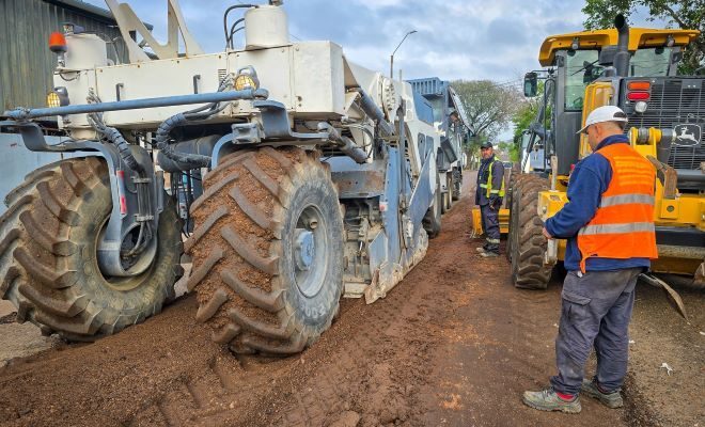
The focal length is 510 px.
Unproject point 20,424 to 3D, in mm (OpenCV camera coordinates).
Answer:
(-1792, 1140, 2748)

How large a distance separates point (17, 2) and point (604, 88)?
1133 centimetres

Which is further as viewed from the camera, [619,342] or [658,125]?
[658,125]

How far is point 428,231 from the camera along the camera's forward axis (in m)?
9.24

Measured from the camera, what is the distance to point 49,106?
3.91 m

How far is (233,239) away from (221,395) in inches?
38.8

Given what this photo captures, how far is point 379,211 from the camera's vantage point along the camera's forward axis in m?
5.13

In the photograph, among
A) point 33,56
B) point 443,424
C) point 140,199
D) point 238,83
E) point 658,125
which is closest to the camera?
point 443,424

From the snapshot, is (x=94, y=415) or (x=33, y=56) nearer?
(x=94, y=415)

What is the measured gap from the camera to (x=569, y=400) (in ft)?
10.2

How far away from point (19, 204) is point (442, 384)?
3206 mm

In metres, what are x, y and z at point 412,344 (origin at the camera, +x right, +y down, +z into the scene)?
(0.48, 1.04, 4.04)

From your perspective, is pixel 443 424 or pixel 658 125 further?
pixel 658 125

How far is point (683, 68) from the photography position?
10.1 metres

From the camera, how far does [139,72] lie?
3.93 m

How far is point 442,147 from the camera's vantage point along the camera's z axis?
40.1 ft

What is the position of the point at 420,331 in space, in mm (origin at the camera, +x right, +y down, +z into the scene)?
(582, 1013, 4363)

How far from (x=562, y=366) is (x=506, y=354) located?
0.79 metres

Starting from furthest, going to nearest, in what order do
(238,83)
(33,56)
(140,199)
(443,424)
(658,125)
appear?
(33,56) > (658,125) > (140,199) > (238,83) > (443,424)

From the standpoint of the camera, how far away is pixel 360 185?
4918mm

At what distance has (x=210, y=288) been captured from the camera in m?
3.10

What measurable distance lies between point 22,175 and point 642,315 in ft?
35.4

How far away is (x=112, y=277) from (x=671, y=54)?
261 inches
